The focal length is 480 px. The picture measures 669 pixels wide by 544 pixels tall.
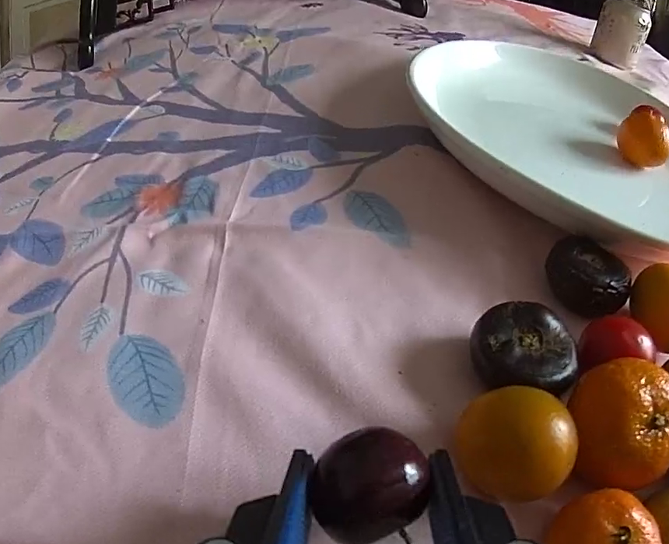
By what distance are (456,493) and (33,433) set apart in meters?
0.144

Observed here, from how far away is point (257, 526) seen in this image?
0.084 metres

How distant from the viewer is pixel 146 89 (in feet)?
1.103

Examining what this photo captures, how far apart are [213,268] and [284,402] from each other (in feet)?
0.234

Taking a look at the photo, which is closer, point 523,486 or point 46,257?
point 523,486

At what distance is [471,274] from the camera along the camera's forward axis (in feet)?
0.667

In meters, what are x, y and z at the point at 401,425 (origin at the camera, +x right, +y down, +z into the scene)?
(0.022, 0.050, 0.151)

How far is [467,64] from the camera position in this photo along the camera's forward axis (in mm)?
329

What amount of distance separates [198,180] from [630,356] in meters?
0.217

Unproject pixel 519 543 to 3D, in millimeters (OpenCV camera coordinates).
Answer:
(33, 48, 70)

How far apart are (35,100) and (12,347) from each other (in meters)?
0.294

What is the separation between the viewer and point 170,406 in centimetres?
15.2

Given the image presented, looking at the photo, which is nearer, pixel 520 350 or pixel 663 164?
pixel 520 350

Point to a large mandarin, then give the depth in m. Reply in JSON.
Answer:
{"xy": [625, 422], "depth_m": 0.119}

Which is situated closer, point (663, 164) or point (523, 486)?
point (523, 486)

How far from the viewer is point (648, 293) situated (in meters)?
0.173

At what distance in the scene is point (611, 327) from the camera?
15.8cm

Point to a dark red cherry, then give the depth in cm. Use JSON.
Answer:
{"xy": [372, 484], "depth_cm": 9.8}

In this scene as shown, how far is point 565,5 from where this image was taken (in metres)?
1.026
